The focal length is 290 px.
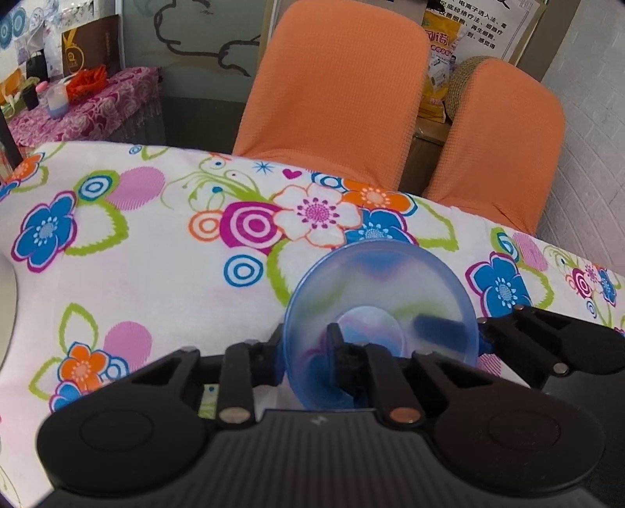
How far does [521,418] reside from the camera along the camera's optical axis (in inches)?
1.89

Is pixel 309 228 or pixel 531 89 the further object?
pixel 531 89

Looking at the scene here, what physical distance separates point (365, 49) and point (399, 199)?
1.469ft

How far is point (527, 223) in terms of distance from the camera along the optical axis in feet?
2.364

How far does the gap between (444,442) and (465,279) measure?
21.1 cm

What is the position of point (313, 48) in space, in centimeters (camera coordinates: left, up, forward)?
(1.9, 45.5, 50.6)

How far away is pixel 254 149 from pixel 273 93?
0.142 metres

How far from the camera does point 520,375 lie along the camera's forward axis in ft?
0.377

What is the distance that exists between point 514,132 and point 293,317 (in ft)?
2.511

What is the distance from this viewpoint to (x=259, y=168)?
25.9cm

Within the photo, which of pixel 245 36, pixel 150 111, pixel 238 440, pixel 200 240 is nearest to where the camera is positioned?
pixel 238 440

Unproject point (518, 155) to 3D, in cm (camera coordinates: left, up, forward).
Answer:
(-52.3, 28.0, 61.5)

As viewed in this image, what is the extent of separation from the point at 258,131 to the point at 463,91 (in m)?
0.514

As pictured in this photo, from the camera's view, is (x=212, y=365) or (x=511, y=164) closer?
(x=212, y=365)

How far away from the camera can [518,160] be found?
622 mm

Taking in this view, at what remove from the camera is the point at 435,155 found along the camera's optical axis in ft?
2.910

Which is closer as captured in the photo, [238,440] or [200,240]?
[238,440]

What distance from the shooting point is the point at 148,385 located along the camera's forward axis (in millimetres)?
62

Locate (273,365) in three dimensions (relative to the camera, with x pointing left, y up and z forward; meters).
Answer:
(0.019, -0.040, 0.104)

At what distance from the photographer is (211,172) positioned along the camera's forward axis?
24.4 centimetres

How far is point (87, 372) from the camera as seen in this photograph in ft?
0.417

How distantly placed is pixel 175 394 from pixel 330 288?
10.0 centimetres

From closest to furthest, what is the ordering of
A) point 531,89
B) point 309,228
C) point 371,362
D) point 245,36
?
point 371,362, point 309,228, point 531,89, point 245,36
